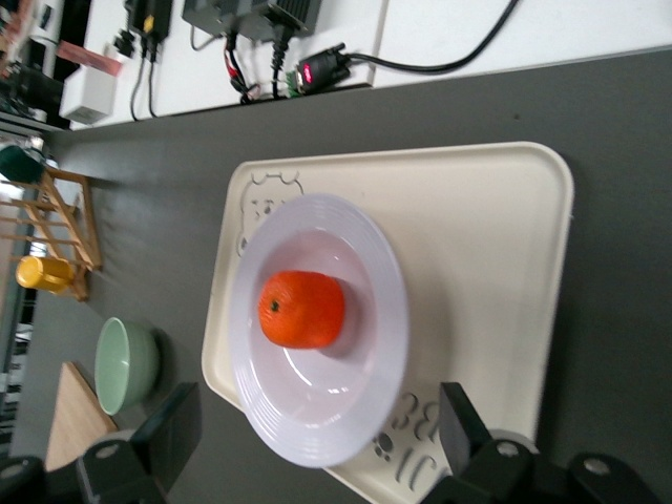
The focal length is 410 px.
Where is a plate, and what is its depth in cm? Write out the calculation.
Location: (316, 404)
Edge pixels: (318, 194), (318, 466)
Size in pixels = 466 − 194 = 272 px
True size ≈ 21.6 cm
Depth = focal length × true size ÷ size in pixels = 410 × 21.6 ÷ 272 = 32.6 cm
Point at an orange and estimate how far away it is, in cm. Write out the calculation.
Location: (301, 303)
Edge pixels: (258, 309), (343, 309)
Size in pixels = 343 − 258 = 85 px
True size ≈ 7.0 cm
Depth = focal length × true size ÷ size in pixels = 410 × 7.0 ÷ 85 = 33.8 cm
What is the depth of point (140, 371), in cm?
55.2
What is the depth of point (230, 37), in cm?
51.6
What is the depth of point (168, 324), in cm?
58.8
